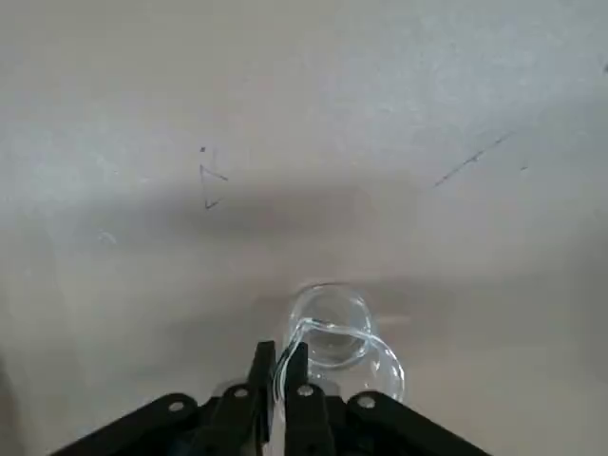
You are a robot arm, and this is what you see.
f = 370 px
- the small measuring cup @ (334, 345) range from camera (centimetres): 19.9
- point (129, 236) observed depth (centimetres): 19.5
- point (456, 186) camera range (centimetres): 17.5
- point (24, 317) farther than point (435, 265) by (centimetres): 2.8
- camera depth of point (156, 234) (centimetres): 19.3
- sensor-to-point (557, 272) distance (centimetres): 17.9
